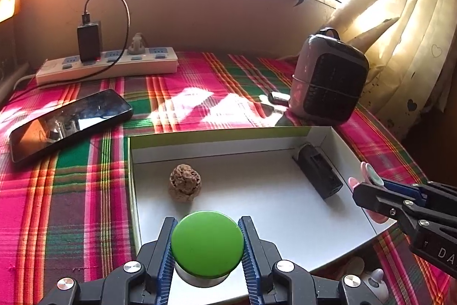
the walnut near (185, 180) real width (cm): 2.6
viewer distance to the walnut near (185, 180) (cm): 17.6
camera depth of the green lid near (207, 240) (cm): 9.8
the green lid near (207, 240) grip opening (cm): 3.2
